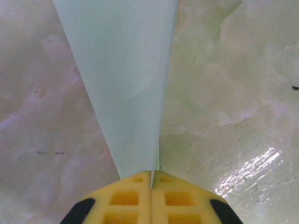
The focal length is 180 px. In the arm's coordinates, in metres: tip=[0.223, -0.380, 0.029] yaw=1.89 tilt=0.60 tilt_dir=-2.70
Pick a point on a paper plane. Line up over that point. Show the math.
Paper plane: at (123, 70)
Where the gripper would land: (153, 164)
Offset right in the image ≈ -0.019 m
Offset up in the image ≈ 0.056 m
Image right, in the arm's axes = (cos(yaw), sin(yaw)) = (cos(1.89), sin(1.89)) = (-0.314, 0.949)
Image up, in the arm's axes = (-sin(yaw), cos(yaw)) = (-0.949, -0.314)
Move = offset right × image right + offset up × image up = -0.019 × (-0.314, 0.949) + 0.056 × (-0.949, -0.314) = (-0.047, -0.036) m
Target = tip + move = (0.223, -0.380) + (-0.047, -0.036) = (0.176, -0.416) m
Length of the move = √((-0.047)² + (-0.036)²) = 0.059 m
Lined up before moving (within 0.02 m)? 0.059 ≥ 0.02, so no
